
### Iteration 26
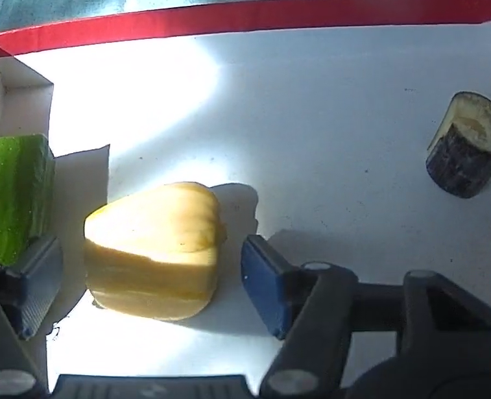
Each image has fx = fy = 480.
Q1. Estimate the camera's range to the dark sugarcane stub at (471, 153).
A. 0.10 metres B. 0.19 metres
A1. B


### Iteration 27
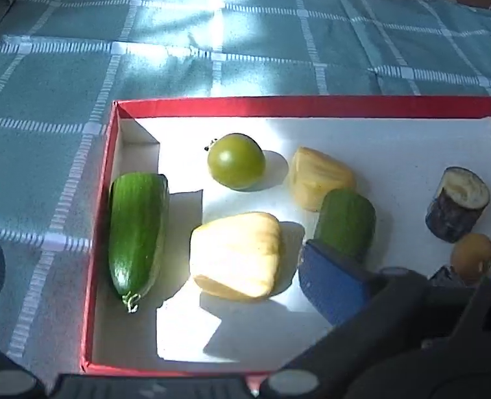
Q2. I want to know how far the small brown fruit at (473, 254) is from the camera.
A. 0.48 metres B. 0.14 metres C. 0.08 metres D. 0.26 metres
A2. D


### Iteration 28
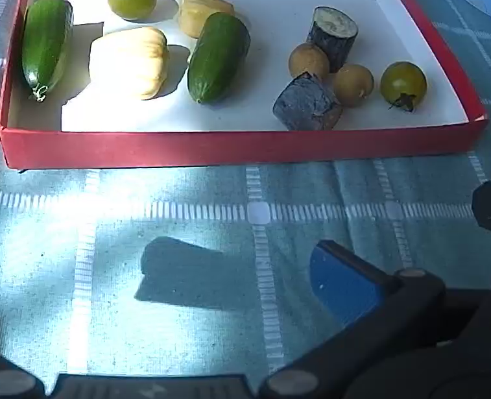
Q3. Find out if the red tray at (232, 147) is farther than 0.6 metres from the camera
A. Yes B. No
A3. B

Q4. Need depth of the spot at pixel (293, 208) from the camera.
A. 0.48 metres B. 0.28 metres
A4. B

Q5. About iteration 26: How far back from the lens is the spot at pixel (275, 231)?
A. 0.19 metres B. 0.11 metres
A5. A

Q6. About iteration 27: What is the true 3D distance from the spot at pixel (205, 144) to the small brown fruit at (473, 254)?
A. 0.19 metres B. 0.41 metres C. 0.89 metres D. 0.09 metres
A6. A

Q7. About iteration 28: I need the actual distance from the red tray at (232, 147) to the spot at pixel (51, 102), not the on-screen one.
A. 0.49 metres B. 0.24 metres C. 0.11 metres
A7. C

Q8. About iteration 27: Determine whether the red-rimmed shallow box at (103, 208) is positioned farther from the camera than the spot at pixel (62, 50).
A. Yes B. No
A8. B

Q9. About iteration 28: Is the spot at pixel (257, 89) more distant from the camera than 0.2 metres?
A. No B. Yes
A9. B

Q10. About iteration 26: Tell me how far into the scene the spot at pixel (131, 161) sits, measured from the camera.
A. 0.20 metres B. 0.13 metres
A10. A

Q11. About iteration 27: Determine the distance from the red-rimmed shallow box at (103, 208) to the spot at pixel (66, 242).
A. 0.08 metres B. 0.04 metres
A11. B

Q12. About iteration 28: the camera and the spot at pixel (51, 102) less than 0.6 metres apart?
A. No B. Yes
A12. B

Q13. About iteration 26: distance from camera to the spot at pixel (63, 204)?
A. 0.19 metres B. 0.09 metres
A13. A

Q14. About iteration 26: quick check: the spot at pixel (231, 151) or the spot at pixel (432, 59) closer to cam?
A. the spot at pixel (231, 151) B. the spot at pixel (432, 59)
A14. A

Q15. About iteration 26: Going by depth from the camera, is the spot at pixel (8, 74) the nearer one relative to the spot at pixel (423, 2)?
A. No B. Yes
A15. B

